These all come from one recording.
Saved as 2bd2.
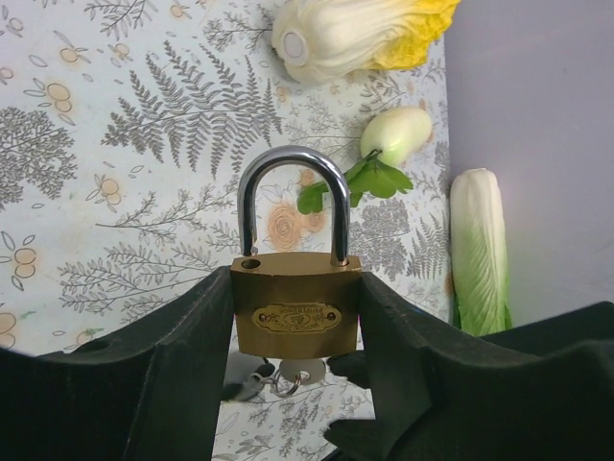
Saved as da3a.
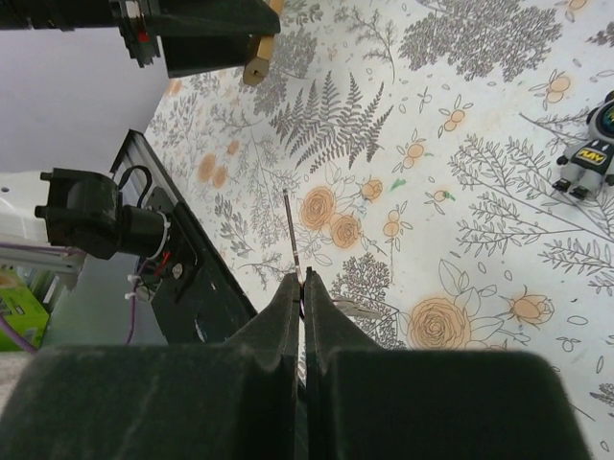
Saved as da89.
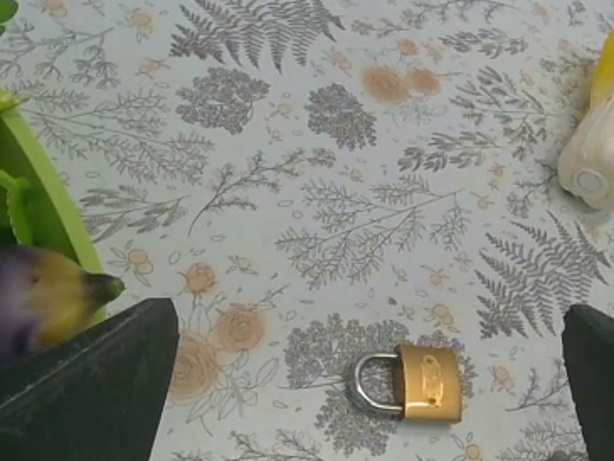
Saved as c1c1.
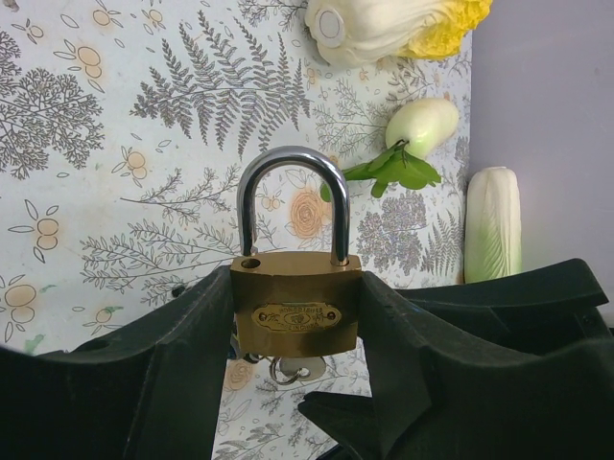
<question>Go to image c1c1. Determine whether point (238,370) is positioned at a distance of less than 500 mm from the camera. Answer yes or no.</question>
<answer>yes</answer>
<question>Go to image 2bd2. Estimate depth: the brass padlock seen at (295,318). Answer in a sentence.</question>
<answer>The depth of the brass padlock seen at (295,318) is 135 mm.</answer>
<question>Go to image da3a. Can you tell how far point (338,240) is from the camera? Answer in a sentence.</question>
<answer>The distance from the camera to point (338,240) is 309 mm.</answer>
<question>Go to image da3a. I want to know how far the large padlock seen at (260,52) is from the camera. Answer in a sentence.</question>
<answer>The depth of the large padlock seen at (260,52) is 251 mm.</answer>
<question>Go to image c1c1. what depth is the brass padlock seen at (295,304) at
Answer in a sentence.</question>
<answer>The estimated depth of the brass padlock seen at (295,304) from the camera is 134 mm.</answer>
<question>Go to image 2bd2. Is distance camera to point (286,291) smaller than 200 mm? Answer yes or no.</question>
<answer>yes</answer>
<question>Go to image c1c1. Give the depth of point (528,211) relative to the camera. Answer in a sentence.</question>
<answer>The camera sees point (528,211) at a depth of 569 mm.</answer>
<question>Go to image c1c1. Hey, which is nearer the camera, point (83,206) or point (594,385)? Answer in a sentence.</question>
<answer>Comparing point (83,206) with point (594,385), the nearer to the camera is point (594,385).</answer>
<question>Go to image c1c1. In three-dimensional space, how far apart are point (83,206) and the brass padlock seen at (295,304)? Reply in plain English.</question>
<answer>Straight-line distance, point (83,206) to the brass padlock seen at (295,304): 144 mm.</answer>
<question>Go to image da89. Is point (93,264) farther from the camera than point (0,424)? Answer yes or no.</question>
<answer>yes</answer>
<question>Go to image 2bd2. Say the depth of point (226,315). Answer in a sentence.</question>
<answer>From where the picture was taken, point (226,315) is about 136 mm away.</answer>
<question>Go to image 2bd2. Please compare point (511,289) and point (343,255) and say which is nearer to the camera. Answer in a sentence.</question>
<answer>Of point (511,289) and point (343,255), nearest the camera position is point (343,255).</answer>
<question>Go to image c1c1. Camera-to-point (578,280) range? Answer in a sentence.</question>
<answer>The depth of point (578,280) is 162 mm.</answer>
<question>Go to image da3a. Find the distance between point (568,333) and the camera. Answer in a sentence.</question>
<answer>The scene depth at point (568,333) is 191 mm.</answer>
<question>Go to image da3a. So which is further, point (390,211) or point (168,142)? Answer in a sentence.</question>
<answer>Of point (390,211) and point (168,142), the one sitting further away is point (168,142).</answer>
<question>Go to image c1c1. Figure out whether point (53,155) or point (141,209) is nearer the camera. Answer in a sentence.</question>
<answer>Of point (53,155) and point (141,209), the one nearer the lens is point (53,155).</answer>
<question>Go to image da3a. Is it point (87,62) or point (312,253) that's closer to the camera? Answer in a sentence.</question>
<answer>Of point (87,62) and point (312,253), the one in front from the camera's view is point (312,253).</answer>
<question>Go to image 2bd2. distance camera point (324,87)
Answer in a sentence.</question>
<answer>Point (324,87) has a depth from the camera of 386 mm.</answer>
